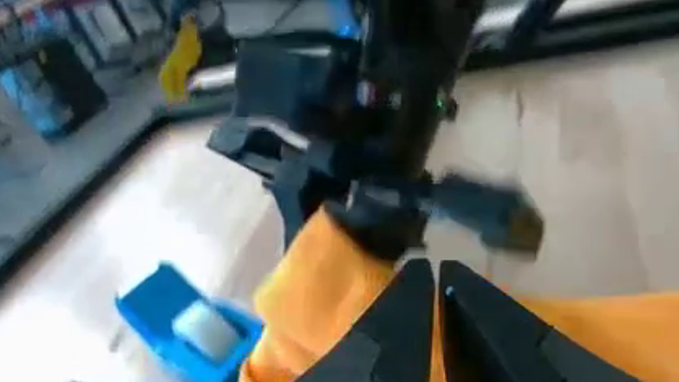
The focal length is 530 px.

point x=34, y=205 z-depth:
2829 millimetres.
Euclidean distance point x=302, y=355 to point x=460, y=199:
93 millimetres.
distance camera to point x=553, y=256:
350 millimetres.
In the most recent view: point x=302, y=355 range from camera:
222 millimetres.
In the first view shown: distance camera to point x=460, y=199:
208 millimetres.
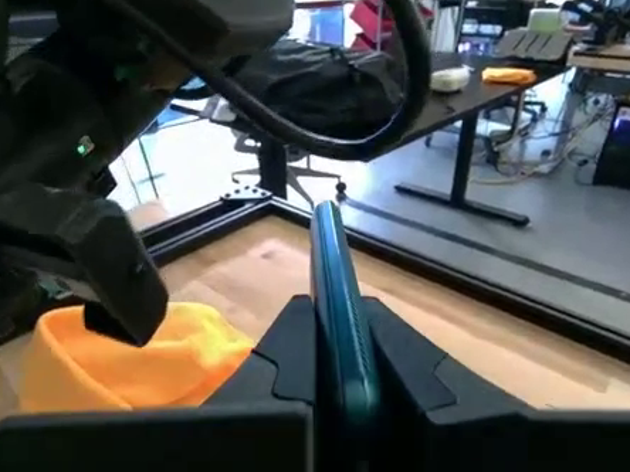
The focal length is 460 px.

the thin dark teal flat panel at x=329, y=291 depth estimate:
96 millimetres.
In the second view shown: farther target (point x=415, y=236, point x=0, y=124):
Point x=415, y=236.
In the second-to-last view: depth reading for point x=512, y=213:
198 millimetres.
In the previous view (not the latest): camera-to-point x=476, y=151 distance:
485 millimetres.
